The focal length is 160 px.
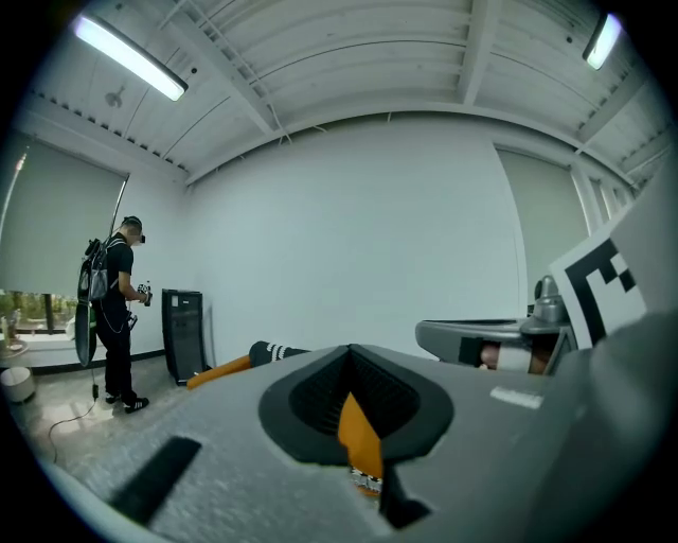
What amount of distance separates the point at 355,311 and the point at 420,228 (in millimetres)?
742

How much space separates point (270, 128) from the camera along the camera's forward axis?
4.009 feet

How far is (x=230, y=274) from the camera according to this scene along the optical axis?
4.762 ft

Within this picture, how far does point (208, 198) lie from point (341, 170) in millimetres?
1900

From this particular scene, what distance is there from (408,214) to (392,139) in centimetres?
75.9

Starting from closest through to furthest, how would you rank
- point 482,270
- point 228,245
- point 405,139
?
point 482,270
point 405,139
point 228,245

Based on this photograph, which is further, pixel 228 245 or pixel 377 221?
pixel 228 245

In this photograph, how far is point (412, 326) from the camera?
100.1cm

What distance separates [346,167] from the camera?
1.230 m

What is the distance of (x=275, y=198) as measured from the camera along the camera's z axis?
1.385 metres

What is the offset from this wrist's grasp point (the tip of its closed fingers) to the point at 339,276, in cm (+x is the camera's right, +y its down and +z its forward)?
(-2.6, -0.6, 105.1)

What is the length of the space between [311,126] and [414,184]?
1247mm

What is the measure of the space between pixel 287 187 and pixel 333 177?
448 millimetres

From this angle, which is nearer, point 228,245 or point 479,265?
point 479,265

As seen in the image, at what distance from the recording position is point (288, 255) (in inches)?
50.67

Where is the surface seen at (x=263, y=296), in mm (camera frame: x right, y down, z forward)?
(-693, 235, 1320)

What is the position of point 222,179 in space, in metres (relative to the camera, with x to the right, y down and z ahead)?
(-1.574, -1.194, 1.671)

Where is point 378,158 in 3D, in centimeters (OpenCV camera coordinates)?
(30.7, -93.1, 116.7)

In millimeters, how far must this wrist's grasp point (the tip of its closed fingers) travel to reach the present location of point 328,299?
1074

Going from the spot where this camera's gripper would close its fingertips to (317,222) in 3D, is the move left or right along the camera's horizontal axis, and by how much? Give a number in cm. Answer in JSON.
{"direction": "left", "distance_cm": 20.6}

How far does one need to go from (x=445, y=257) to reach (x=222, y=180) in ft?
8.564

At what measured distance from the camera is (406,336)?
1005 millimetres

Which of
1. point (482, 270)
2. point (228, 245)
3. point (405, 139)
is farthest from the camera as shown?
point (228, 245)

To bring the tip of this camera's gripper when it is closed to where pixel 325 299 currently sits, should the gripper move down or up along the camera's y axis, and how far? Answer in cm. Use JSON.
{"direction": "down", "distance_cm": 16.8}

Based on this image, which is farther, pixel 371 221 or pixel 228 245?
pixel 228 245

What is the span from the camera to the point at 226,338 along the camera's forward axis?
1.413 metres

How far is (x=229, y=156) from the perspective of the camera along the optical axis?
1.485 meters
